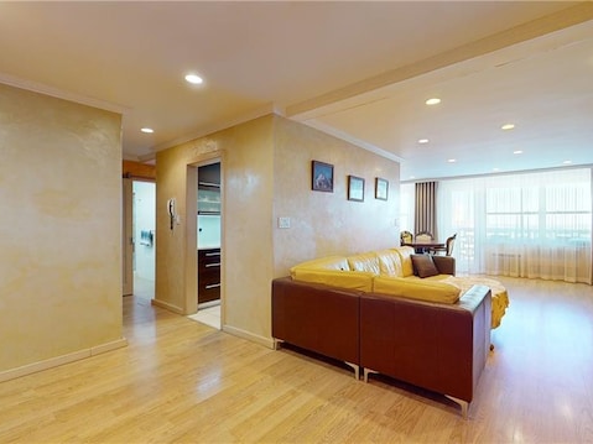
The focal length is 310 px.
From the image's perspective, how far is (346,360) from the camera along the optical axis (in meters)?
2.56

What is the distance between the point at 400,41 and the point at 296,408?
8.27ft

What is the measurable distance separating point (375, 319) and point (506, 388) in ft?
3.64

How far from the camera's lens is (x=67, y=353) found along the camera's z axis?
2915mm

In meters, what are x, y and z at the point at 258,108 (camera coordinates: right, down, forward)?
(-0.37, -1.14, 3.18)

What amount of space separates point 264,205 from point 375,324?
157 cm

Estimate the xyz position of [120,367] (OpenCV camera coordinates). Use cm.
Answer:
(-150, 125, 280)

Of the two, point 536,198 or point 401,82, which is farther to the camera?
point 536,198

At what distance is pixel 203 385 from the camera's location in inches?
97.2

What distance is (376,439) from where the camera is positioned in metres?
1.80

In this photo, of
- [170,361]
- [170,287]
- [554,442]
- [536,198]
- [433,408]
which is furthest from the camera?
[536,198]

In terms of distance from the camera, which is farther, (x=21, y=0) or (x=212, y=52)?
(x=212, y=52)

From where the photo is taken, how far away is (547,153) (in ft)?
16.0

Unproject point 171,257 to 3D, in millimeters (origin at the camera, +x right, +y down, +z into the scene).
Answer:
(-1734, 503, 4515)

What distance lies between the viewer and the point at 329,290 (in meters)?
2.67

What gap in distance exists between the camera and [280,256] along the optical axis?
319cm

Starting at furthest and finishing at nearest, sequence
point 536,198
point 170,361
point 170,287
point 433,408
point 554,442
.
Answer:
point 536,198, point 170,287, point 170,361, point 433,408, point 554,442

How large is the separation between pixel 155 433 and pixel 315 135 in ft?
9.87

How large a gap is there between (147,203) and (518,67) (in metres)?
6.84

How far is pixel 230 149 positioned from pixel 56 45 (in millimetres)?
1692

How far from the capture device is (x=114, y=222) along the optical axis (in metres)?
3.19

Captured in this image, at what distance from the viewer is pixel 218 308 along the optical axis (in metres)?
4.57
